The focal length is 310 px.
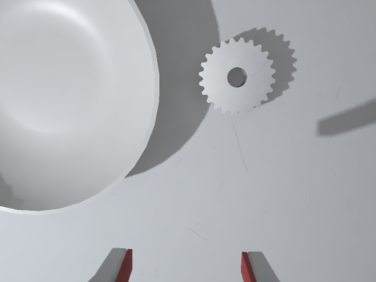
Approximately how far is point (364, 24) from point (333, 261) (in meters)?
0.179

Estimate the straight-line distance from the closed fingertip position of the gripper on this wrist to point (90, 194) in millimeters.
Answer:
97

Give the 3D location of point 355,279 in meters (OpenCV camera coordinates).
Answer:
(0.134, 0.111, 0.252)

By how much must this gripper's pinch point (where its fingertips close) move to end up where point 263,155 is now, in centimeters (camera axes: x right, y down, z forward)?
(5.7, -4.2, 9.6)

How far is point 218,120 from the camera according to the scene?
9.16 inches

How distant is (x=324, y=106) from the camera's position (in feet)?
0.746

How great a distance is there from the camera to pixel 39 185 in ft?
0.744

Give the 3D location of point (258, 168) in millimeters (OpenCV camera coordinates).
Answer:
(54, 21, 238)

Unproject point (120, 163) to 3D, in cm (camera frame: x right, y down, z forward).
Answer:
(-4.5, 1.5, 21.3)

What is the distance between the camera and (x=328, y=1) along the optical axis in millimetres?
214

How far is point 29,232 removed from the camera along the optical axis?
10.10 inches

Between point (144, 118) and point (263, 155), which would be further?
point (263, 155)

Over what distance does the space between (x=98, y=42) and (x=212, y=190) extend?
0.137 m

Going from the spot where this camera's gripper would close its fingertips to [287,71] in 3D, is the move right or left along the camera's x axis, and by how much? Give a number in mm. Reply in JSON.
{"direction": "right", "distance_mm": 71}

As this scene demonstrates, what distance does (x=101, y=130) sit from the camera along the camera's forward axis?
9.10 inches

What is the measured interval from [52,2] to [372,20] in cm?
21.9

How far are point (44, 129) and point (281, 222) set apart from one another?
194 millimetres

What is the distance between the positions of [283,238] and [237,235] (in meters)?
0.036

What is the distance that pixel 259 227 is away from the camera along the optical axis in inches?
9.74

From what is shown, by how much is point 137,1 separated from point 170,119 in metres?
0.086

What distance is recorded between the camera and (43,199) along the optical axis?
0.220 meters

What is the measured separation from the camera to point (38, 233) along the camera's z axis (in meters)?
0.257
